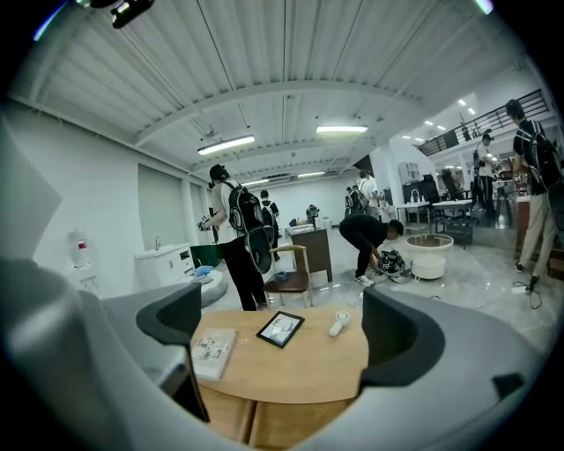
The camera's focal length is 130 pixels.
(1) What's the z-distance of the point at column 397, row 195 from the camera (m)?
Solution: 2.855 meters
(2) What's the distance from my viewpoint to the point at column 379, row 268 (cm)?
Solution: 152.7 centimeters
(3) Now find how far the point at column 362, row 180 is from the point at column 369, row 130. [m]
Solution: 1.615 meters
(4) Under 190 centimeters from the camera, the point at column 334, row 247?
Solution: no
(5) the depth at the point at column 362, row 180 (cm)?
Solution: 254.7 centimeters
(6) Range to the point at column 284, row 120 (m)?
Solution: 2.265 meters
